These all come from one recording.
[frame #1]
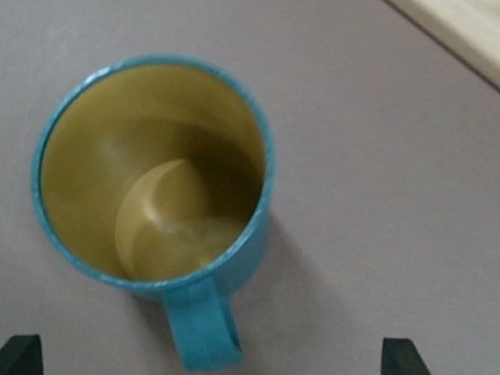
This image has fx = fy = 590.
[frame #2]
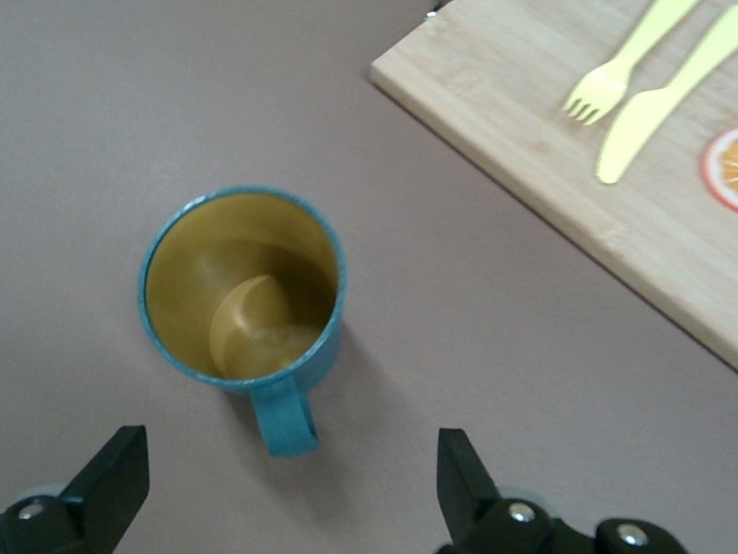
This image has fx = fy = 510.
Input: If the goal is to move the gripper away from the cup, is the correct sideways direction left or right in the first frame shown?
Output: right
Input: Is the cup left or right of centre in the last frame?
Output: left
